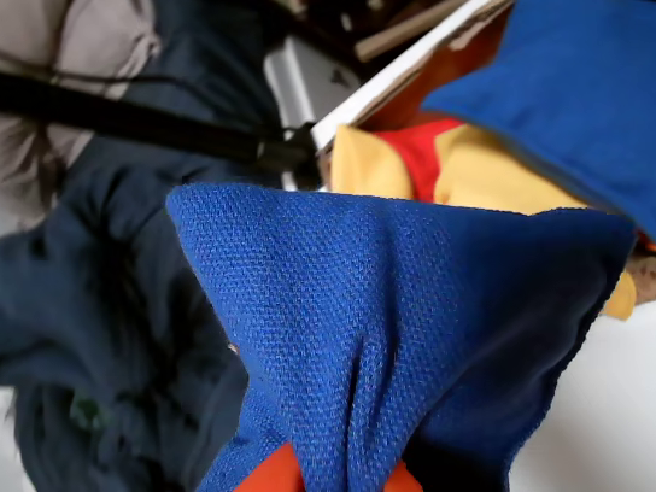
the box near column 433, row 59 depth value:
231 mm
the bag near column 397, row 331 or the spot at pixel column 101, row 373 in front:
The bag near column 397, row 331
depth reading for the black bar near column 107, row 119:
263 mm
